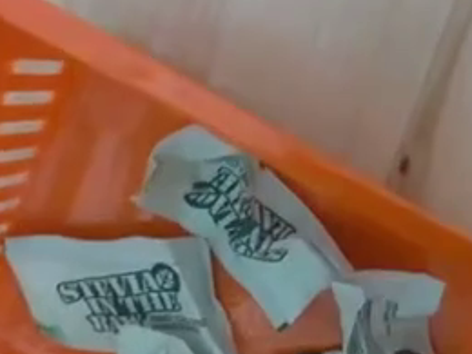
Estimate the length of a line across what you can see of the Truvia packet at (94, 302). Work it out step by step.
Actual span ≈ 5.0 cm
Edge pixels: (27, 301), (217, 304)
Span in the image = √((217 - 27)² + (304 - 301)²) = 190 px
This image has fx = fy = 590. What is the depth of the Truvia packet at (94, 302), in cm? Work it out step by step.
Distance from the camera = focal length · actual span / span in the image = 590 · 5.0 / 190 = 15.5 cm
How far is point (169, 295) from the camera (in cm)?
14.4
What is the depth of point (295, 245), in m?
0.135
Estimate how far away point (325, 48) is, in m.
0.125
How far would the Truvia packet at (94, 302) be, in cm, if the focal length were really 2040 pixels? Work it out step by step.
Distance from the camera = focal length · actual span / span in the image = 2040 · 5.0 / 190 = 53.7 cm
